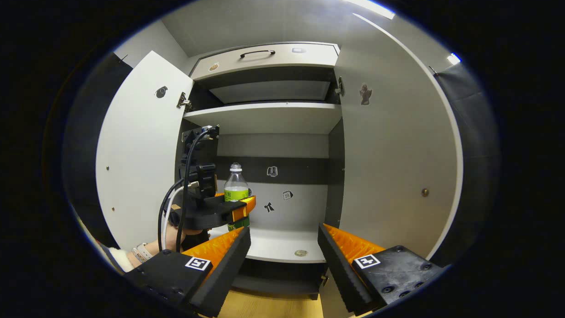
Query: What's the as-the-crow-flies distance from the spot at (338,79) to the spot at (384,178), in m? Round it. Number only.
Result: 0.30
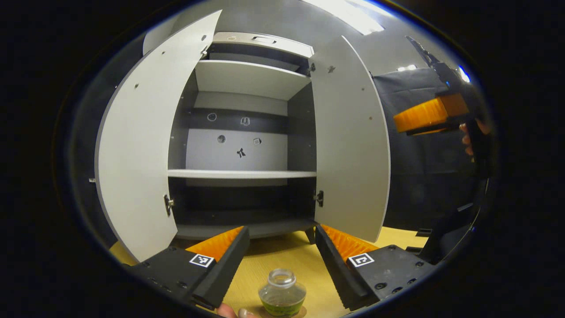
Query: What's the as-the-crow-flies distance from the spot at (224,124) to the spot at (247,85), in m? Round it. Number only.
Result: 0.24
